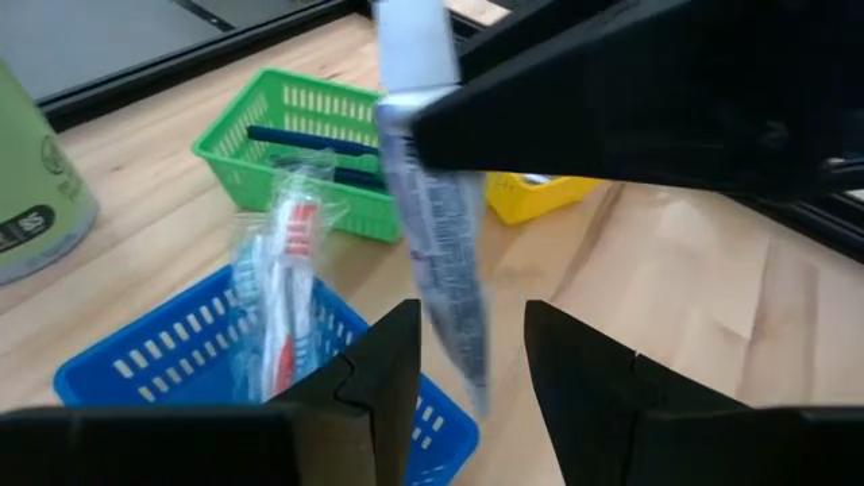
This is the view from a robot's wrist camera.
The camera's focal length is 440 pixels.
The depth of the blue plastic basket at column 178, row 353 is 22 cm.
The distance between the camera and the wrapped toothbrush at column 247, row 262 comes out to 21 cm.
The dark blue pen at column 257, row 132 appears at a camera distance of 33 cm.
